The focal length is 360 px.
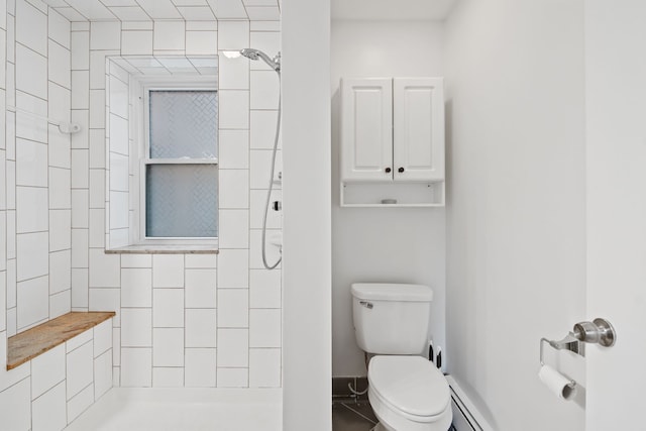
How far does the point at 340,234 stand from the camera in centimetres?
227

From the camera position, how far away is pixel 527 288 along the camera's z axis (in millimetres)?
1366

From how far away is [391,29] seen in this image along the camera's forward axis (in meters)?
2.23

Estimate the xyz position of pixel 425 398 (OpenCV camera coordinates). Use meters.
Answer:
(0.43, 0.76, 1.49)

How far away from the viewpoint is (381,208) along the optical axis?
2258mm

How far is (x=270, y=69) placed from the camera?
2.14 meters

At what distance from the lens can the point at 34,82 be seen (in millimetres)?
1913

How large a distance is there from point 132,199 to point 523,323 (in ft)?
7.68

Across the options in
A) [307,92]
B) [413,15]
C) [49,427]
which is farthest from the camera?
[413,15]

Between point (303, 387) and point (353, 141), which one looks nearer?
point (303, 387)

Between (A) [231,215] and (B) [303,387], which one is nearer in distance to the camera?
(B) [303,387]

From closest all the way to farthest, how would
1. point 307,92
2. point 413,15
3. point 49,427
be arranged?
point 307,92 → point 49,427 → point 413,15

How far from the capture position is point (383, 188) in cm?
225

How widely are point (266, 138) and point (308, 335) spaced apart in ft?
4.10

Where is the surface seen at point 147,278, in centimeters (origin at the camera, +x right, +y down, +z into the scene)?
(-106, 38, 217)

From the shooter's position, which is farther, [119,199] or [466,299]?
[119,199]

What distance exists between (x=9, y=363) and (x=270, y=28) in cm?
210

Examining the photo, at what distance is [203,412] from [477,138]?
2.14 meters

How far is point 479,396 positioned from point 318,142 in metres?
1.47

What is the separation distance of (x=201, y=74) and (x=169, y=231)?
1074mm

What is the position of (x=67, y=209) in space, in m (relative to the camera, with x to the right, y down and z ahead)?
(-1.52, -0.04, 2.13)

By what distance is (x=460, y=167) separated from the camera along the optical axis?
6.61 ft

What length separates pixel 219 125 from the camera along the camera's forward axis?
215cm
